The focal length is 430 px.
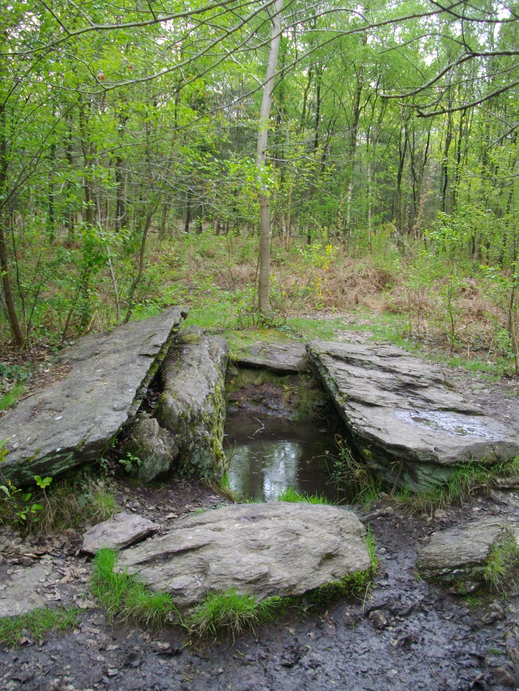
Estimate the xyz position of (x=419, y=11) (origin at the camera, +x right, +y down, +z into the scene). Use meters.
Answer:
(4.14, -8.67, 11.12)

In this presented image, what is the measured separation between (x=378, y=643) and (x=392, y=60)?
67.9 feet

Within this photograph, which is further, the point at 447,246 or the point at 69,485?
the point at 447,246

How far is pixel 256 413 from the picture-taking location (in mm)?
7668

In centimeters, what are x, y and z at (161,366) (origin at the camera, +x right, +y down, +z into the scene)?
(-134, 29, 589)

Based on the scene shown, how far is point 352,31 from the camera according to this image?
2.37 meters

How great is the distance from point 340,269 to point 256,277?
4.36 m

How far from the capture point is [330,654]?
8.82 ft

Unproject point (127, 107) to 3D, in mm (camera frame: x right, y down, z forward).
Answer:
(-1914, -3449, 6215)

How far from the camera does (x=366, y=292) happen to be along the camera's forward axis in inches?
546

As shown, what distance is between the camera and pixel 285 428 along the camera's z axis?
281 inches

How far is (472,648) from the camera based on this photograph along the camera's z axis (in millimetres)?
2666

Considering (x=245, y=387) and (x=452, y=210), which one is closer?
(x=245, y=387)

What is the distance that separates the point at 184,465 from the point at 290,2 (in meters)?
3.97

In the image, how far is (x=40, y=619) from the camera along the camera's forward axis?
262cm

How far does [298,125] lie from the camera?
65.9ft

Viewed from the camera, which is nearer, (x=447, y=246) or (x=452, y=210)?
(x=447, y=246)

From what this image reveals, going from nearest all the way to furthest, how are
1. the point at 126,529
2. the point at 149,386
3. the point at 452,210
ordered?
the point at 126,529
the point at 149,386
the point at 452,210

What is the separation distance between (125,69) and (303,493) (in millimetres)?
6299

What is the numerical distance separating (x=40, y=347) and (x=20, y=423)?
3.04 meters

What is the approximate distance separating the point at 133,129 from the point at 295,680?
7310 mm

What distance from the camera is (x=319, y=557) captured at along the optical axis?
319 centimetres

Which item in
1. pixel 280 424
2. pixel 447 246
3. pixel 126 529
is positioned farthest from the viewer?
pixel 447 246
